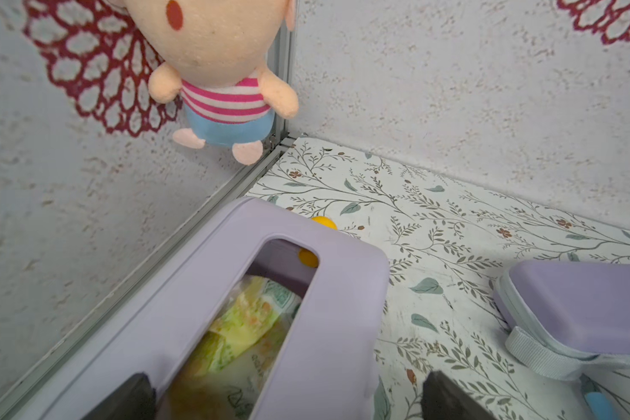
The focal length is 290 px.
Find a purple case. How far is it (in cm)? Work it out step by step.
Pixel: (585, 313)
Edges: (608, 264), (608, 366)
Span in the image = 366 - 264 = 102 px
Actual span ≈ 7.6 cm
Depth = focal length * actual span / span in the image = 290 * 7.6 / 102 = 21.6 cm
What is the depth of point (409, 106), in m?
0.42
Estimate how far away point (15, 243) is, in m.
0.20
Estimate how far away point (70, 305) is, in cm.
25.7
